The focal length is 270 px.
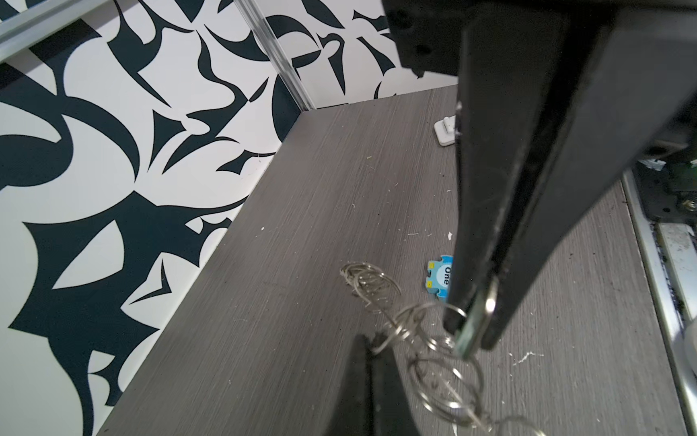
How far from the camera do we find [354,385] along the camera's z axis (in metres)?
0.073

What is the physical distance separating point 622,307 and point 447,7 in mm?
355

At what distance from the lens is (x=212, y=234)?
0.651m

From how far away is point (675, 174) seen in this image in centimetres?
28.6

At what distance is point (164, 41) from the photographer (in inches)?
21.50

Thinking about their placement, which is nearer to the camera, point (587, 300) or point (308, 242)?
point (587, 300)

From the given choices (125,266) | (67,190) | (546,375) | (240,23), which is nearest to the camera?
(546,375)

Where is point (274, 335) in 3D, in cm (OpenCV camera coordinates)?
(-11.0, 16.5, 43.4)

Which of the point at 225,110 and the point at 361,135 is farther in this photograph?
the point at 225,110

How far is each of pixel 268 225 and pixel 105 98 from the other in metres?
0.340

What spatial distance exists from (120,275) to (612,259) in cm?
74.5

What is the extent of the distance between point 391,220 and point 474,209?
39.0 centimetres

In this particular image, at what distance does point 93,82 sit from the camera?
46.9cm

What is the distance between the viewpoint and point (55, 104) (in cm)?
43.8

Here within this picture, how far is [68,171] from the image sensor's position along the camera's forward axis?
0.458 m

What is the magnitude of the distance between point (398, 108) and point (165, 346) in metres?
0.647

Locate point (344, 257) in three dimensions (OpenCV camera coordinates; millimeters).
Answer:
(-3, 59, 453)

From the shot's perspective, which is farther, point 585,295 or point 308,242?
point 308,242

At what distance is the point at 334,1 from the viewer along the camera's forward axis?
60.1 centimetres

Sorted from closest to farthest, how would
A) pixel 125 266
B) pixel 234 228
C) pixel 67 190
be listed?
pixel 67 190, pixel 125 266, pixel 234 228

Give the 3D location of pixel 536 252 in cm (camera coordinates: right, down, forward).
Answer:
(4.5, 0.8, 6.2)

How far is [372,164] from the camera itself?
55.3cm

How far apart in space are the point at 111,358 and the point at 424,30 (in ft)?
2.223
